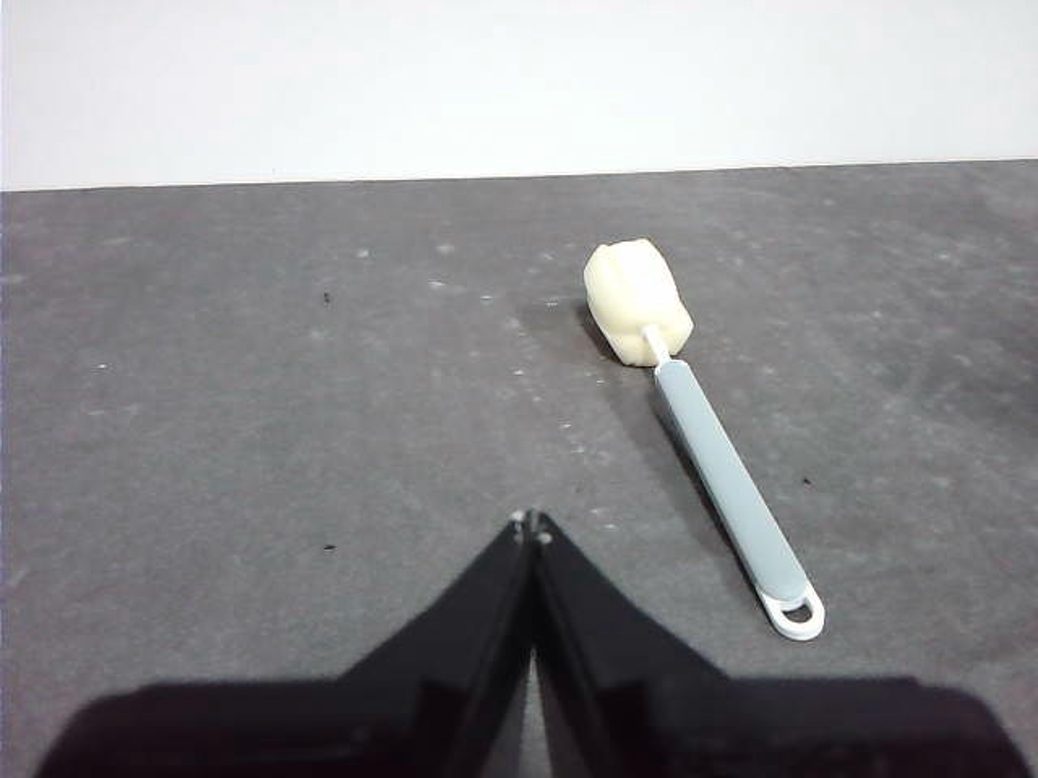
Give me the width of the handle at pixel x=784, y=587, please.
I'd put it at 19 mm.
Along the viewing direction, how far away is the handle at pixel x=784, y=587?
Around 278 mm.
